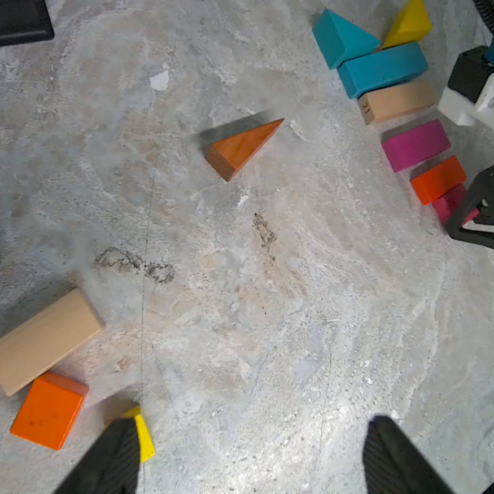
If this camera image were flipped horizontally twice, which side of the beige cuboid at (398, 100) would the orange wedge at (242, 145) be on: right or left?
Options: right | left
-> left
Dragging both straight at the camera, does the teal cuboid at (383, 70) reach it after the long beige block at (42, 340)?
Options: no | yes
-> yes
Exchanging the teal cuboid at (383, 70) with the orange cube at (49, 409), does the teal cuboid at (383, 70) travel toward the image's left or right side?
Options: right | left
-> left
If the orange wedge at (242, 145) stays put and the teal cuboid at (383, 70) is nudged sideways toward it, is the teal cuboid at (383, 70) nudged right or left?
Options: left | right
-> left
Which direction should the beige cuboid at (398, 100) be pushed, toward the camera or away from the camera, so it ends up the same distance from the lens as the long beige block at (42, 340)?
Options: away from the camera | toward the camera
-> toward the camera
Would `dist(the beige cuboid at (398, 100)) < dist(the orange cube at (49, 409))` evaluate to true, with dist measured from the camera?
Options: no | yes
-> no
